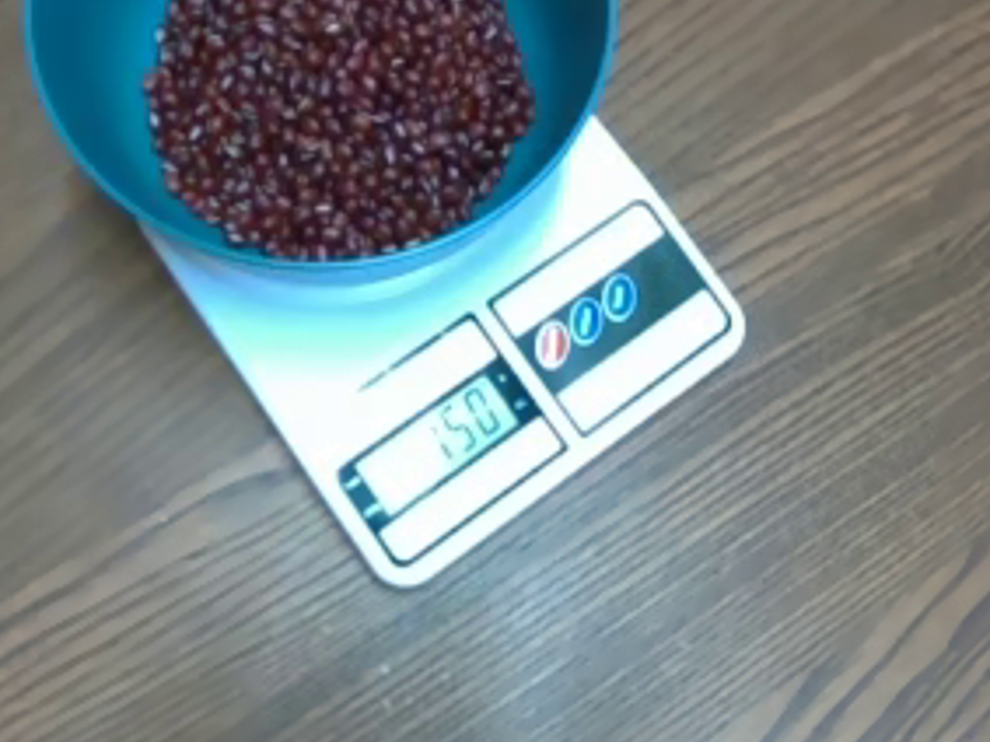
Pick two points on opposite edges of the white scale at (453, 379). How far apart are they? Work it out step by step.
Physical span ≈ 14.9 cm
Edges: (275, 420), (638, 176)
Apparent span = √((638 − 275)² + (420 − 176)²) = 437 px
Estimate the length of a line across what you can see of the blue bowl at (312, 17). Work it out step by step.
Physical span ≈ 16.8 cm
Edges: (26, 17), (613, 17)
Apparent span = 613 − 26 = 587 px
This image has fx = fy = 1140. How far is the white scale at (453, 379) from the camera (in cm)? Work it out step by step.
Distance = focal length × physical span / apparent span = 1140 × 14.9 / 437 = 38.9 cm
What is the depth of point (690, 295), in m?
0.392
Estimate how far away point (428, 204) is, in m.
0.363
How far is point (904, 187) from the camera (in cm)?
43.0
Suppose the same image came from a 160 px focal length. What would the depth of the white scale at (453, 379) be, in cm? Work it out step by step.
Distance = focal length × physical span / apparent span = 160 × 14.9 / 437 = 5.5 cm
